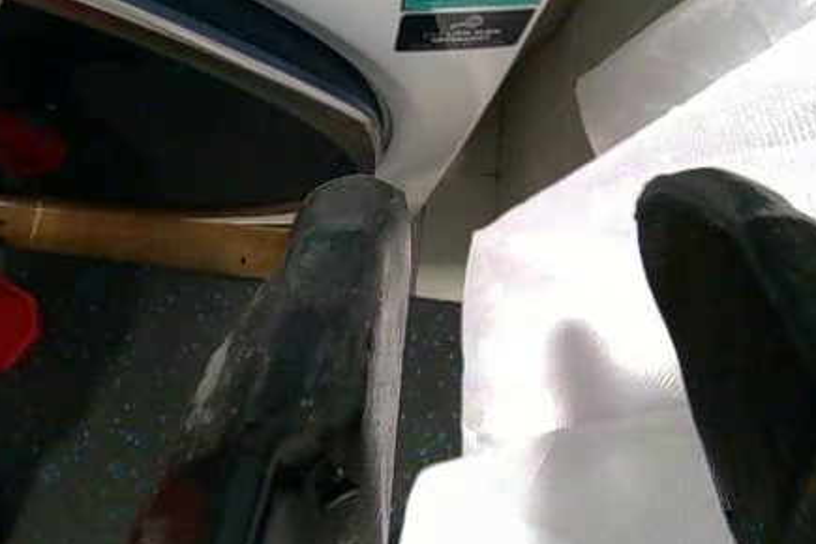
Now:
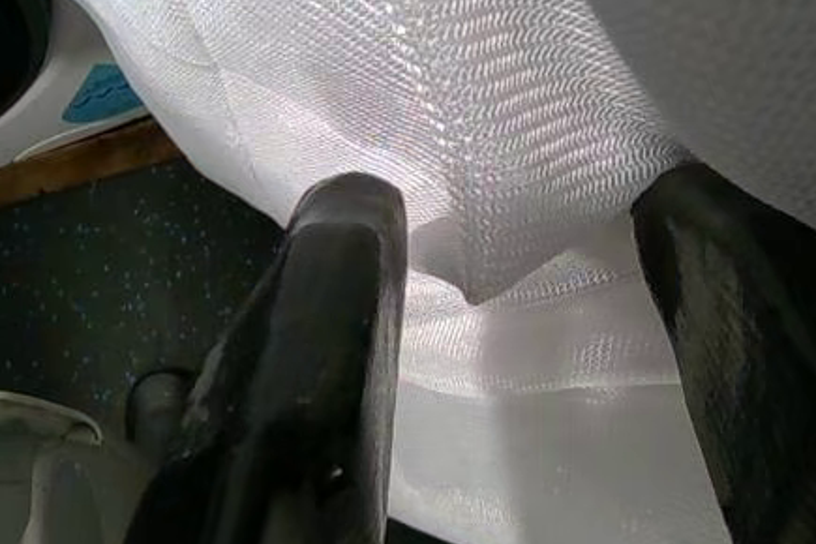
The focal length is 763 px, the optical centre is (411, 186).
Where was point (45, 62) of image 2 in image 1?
hidden
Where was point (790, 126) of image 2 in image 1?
out of view
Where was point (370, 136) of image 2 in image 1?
out of view
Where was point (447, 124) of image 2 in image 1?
out of view
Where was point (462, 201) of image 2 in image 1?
out of view
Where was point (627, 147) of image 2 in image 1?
out of view
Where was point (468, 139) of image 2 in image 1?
out of view
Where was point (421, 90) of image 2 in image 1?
out of view
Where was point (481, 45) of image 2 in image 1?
out of view
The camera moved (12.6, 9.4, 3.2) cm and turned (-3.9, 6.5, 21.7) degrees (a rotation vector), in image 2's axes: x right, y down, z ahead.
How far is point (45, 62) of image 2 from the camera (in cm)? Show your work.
Match in image 1: hidden, so can't triangulate
Depth by eye ≈ 54.6 cm
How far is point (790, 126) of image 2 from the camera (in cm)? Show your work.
Match in image 1: out of view, so can't triangulate
Depth by eye ≈ 6.8 cm
